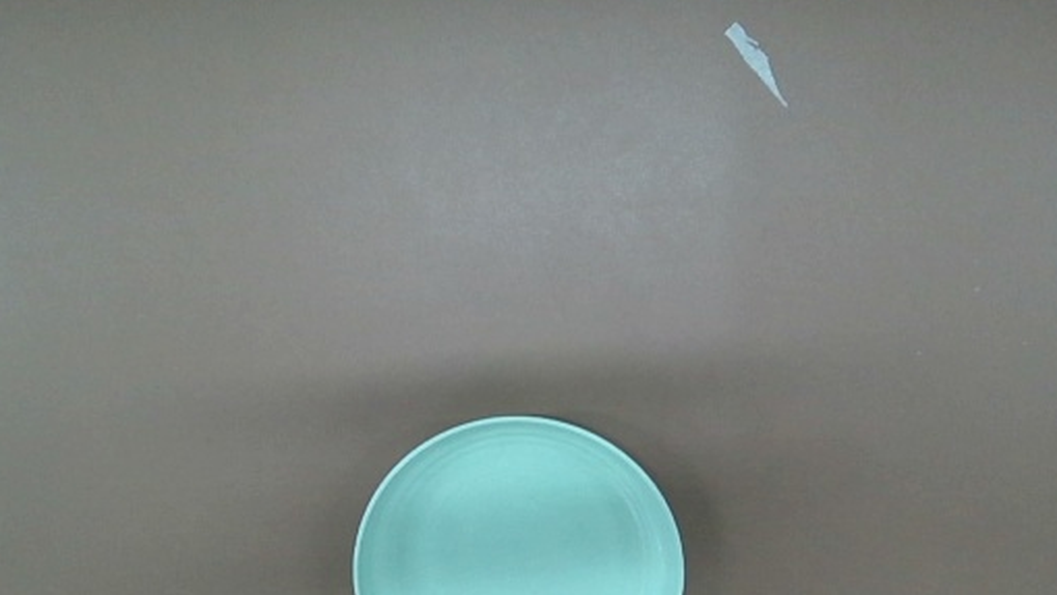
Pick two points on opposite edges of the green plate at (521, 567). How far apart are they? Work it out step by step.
Real size ≈ 19.5 cm
Edge pixels: (355, 572), (682, 572)
Apparent size = 682 - 355 = 327 px
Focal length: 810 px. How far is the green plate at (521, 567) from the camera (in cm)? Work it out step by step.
Distance = focal length × real size / apparent size = 810 × 19.5 / 327 = 48.3 cm
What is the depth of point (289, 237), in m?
0.469
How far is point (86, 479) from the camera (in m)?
0.497
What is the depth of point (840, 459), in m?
0.488
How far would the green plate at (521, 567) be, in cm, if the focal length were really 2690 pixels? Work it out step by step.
Distance = focal length × real size / apparent size = 2690 × 19.5 / 327 = 160.4 cm
